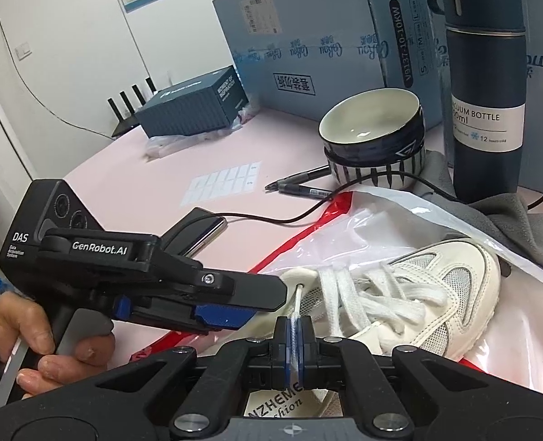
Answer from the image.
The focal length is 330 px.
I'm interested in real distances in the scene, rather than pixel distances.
the spot at pixel (186,196) to the spot at pixel (122,20) dist = 1753 millimeters
the spot at pixel (122,20) depth estimate = 1589 millimeters
the spot at pixel (111,203)/the spot at pixel (127,377) farther from lens = The spot at pixel (111,203)
